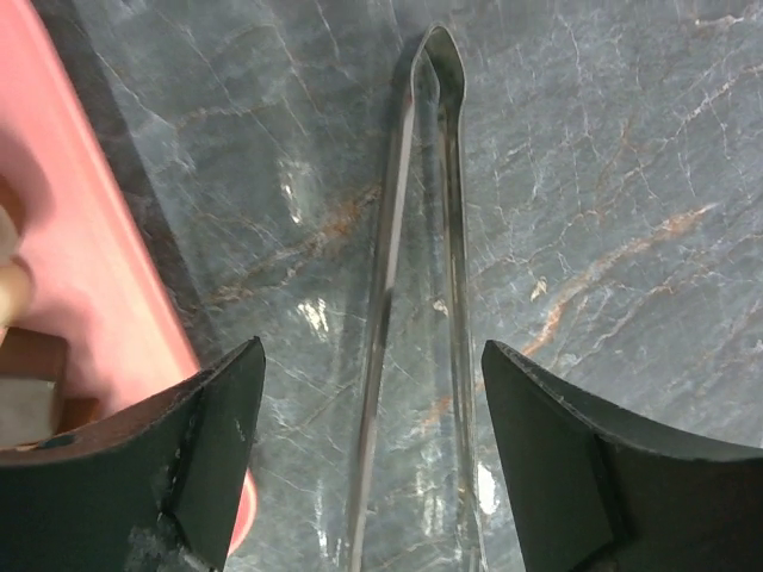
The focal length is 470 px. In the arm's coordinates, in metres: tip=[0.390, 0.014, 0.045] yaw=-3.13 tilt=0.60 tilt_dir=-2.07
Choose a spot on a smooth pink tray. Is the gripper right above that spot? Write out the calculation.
Smooth pink tray: at (99, 291)
Where the gripper would land: (346, 314)
Error right in the image ≈ -0.080 m
Error up in the image ≈ 0.021 m
Image right, in the arm's axes = (cos(yaw), sin(yaw)) = (cos(-3.13), sin(-3.13)) = (-1.000, -0.012)
Image up, in the arm's axes = (-sin(yaw), cos(yaw)) = (0.012, -1.000)
Move = error right * image right + error up * image up = -0.080 * (-1.000, -0.012) + 0.021 * (0.012, -1.000) = (0.080, -0.020) m
Goal = tip + move = (0.390, 0.014) + (0.080, -0.020) = (0.470, -0.006) m
Distance to move = sqrt(0.080^2 + (-0.020)^2) = 0.082 m
Lined up (within 0.02 m)? 0.082 >= 0.02, so no
